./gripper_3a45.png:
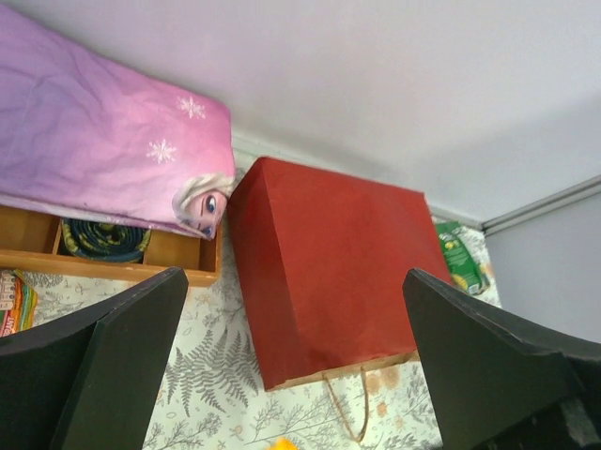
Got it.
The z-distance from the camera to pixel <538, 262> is eighty-four centimetres.
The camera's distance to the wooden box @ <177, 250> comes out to forty-seven centimetres.
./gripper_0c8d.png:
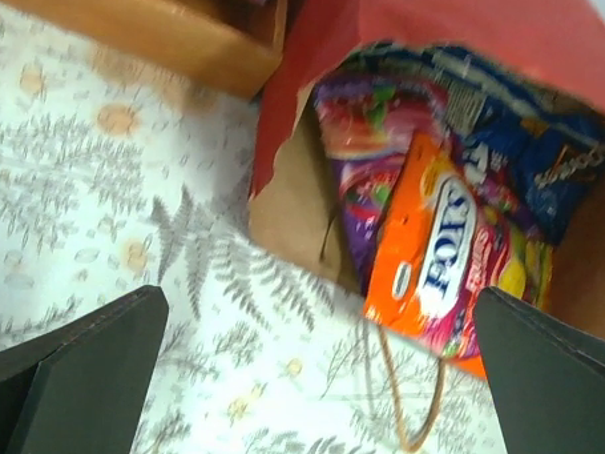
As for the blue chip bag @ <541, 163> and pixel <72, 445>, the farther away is the blue chip bag @ <541, 163>.
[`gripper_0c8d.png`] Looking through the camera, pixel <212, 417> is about twenty-six centimetres away.
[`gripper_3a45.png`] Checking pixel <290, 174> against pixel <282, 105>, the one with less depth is pixel <290, 174>.
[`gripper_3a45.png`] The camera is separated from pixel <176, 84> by forty-nine centimetres.
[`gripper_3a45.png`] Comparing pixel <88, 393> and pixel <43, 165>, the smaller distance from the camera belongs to pixel <88, 393>.
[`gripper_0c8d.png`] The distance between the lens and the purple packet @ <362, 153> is thirty-four centimetres.
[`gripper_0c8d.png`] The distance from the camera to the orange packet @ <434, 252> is thirty-three centimetres.
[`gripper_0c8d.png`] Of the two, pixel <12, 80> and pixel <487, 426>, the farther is pixel <487, 426>.
